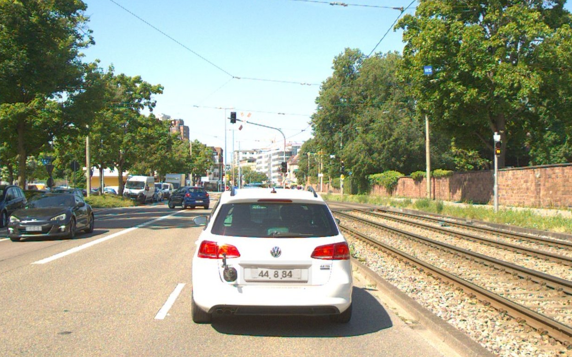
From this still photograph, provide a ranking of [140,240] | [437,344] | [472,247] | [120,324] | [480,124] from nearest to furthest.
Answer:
[437,344]
[120,324]
[472,247]
[140,240]
[480,124]

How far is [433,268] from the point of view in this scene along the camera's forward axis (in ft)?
44.0

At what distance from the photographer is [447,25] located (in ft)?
141

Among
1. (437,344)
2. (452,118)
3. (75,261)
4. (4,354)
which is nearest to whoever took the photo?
(4,354)

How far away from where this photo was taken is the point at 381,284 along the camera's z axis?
1124 cm

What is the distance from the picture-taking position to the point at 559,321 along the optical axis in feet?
28.8

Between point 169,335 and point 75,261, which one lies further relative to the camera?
point 75,261

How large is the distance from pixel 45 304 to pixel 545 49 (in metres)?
36.1

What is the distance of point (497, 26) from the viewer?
45.0 metres

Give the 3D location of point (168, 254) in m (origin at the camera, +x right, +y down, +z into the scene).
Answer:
(-2.52, 1.55, 15.94)

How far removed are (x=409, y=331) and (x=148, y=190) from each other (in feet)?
209

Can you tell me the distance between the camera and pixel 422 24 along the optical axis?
4459 centimetres

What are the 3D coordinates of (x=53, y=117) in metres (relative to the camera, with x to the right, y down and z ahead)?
(-12.43, -3.10, 39.72)

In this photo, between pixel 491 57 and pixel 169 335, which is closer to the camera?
pixel 169 335

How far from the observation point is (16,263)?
1415 centimetres

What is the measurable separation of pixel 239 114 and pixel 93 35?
18.3 metres

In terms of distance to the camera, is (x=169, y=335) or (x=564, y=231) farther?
(x=564, y=231)

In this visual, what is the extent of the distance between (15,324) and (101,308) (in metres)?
1.21

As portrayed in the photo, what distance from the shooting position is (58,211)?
21.5m

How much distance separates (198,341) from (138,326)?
37.8 inches

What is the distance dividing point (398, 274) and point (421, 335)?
188 inches

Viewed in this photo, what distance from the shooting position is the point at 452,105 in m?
42.8

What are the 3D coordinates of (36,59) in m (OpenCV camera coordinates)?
(-11.57, -5.26, 34.45)
